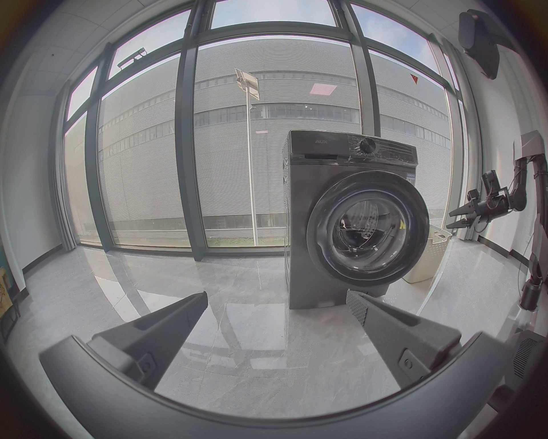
With point x=186, y=116 as zero, what's the depth of point x=173, y=185? (in cm) Just the number.
=> 22.4
Next, the distance between point x=186, y=116 and point x=206, y=204. (in cm) Just the number.
=> 74.0
Depth reading at point x=206, y=204? (in cm) Just the number.
=> 120.4
I'm checking: point x=188, y=157 further than 40 cm from the camera? (yes/no)
=> yes
Could you tell me how far apart point x=305, y=155 and point x=244, y=215 really are? (in cm) Just the number.
=> 85.8
Order point x=305, y=155 and point x=244, y=215 by distance to the camera: which is closest?
=> point x=305, y=155
Measure how far point x=173, y=185 and point x=348, y=135 are from each other. (in cm) Just the number.
=> 133.1
